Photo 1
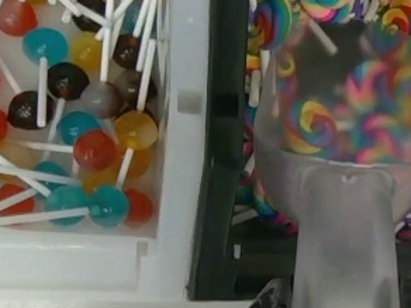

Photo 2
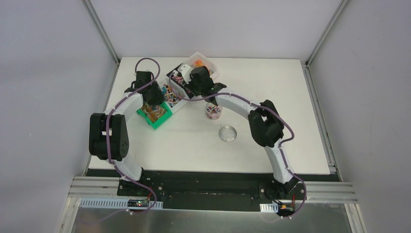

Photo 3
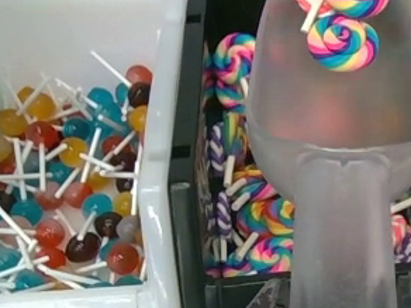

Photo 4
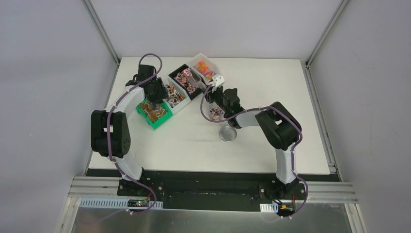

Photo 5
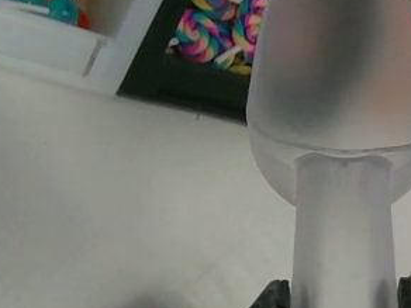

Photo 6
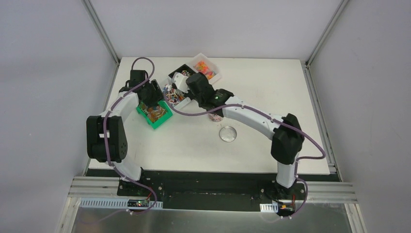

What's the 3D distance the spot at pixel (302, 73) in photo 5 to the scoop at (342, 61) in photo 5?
about 0.5 in

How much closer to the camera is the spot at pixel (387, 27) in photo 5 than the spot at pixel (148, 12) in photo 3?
5.9 in

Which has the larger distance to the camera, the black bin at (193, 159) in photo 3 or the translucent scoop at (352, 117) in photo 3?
the black bin

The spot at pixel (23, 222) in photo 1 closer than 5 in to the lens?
no

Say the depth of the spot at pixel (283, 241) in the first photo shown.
about 8.1 in

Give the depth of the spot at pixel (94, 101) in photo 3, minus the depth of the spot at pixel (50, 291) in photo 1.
5.8 in

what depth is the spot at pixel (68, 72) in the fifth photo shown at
about 11.5 in

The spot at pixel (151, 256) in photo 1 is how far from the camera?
about 8.1 in

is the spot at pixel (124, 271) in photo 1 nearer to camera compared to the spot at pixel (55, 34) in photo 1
yes

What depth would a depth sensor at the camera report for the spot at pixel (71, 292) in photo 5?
about 12.7 in

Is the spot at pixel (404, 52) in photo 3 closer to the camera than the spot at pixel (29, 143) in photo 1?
yes

